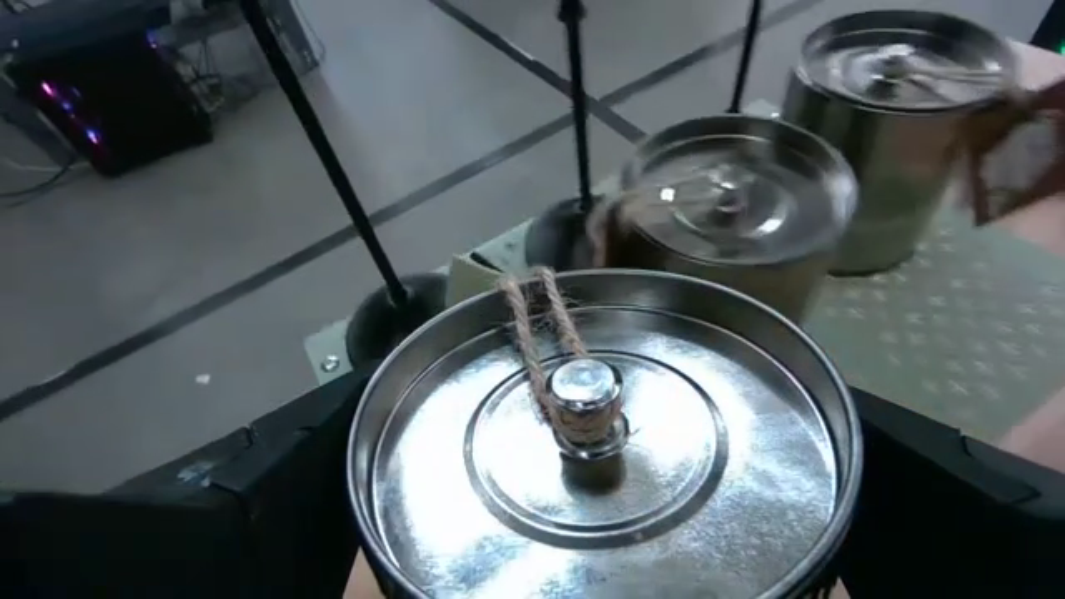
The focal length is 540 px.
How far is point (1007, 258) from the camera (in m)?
0.27
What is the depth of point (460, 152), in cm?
209.4
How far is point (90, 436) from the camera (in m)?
1.50
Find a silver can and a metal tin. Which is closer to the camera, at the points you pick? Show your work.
Silver can: pixel (901, 69), depth: about 22.9 cm
Metal tin: pixel (704, 514), depth: about 7.7 cm
Compare the depths: 7.7 < 22.9
Answer: metal tin
